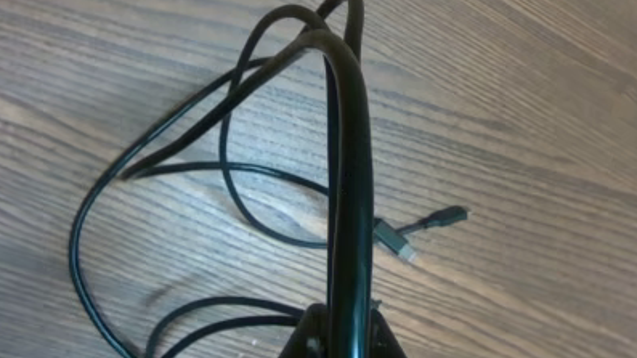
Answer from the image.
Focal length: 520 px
**Question:** Camera-to-pixel (313, 272) range? [millimetres]
**Answer:** 339 mm.

**Question:** What's the distance between pixel (403, 204) and pixel (312, 145)? [millimetres]
**Answer:** 78 mm.

**Question:** Is the camera closer to pixel (315, 357) than to pixel (381, 297)? (yes/no)
**Answer:** Yes.

**Question:** At what distance from the camera does pixel (403, 204) appear? [millimetres]
**Answer:** 364 mm.

**Question:** Estimate the camera's range to pixel (312, 145). [millimetres]
**Answer:** 342 mm.

**Question:** How far back from the lens is pixel (154, 227)? [millimetres]
**Answer:** 308 mm.

**Question:** From this vantage point, how far off is pixel (135, 254)? [millimetres]
**Answer:** 304 mm.

**Question:** Measure the straight-line distance from pixel (381, 297) to pixel (313, 272). [millimetres]
**Answer:** 52 mm.

